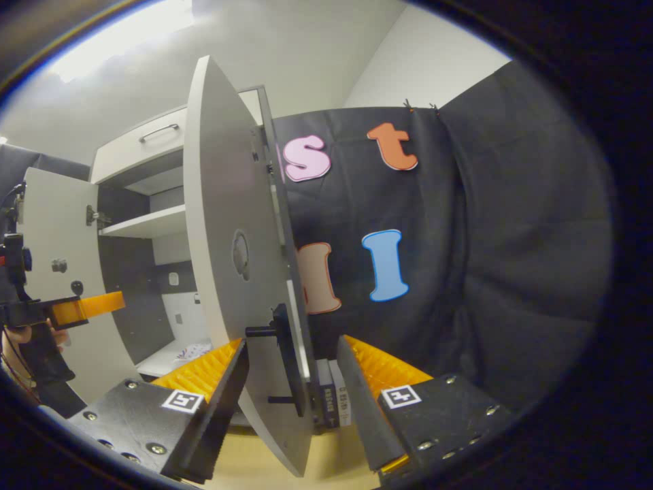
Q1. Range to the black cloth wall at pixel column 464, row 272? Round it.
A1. About 77 cm

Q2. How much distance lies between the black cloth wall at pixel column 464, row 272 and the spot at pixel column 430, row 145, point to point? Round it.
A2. About 62 cm

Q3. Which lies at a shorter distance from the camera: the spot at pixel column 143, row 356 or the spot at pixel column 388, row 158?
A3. The spot at pixel column 143, row 356

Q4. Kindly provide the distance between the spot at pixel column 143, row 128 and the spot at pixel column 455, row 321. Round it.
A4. About 134 cm

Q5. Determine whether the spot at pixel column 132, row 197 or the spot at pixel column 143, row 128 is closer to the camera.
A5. The spot at pixel column 143, row 128

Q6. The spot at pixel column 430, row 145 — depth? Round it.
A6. About 79 cm

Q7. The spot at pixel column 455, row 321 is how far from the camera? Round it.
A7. About 78 cm

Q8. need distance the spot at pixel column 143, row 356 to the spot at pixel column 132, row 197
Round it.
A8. About 60 cm

